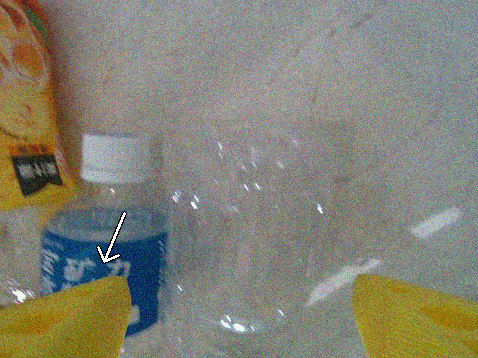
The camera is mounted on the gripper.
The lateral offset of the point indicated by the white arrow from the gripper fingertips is 54 millimeters left.
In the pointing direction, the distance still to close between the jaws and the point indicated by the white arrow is 23 millimeters.
